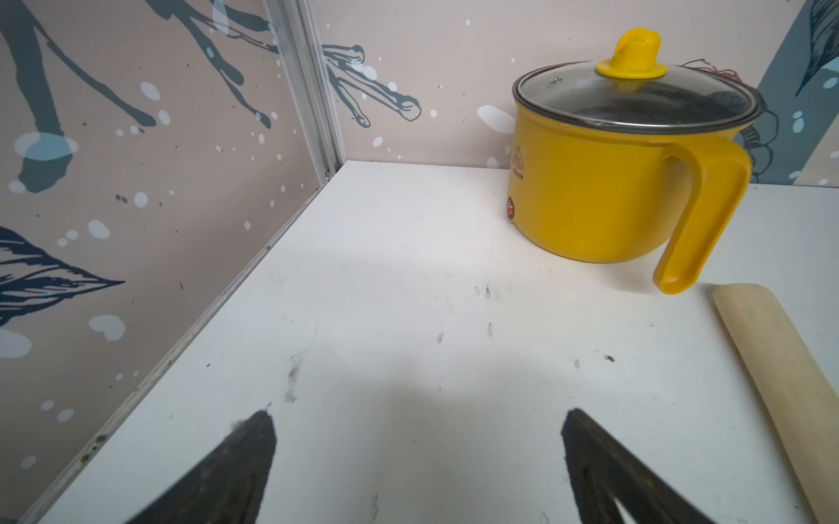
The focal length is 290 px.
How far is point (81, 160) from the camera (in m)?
0.221
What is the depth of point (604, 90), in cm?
21.9
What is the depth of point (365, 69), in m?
0.415
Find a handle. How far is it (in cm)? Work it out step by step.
Pixel: (718, 160)
Endpoints: (698, 277), (708, 136)
Apparent size = sqrt((708 - 698)^2 + (277 - 136)^2) = 141 px
Real size: about 8.7 cm
Depth = focal length * real size / apparent size = 290 * 8.7 / 141 = 17.9 cm
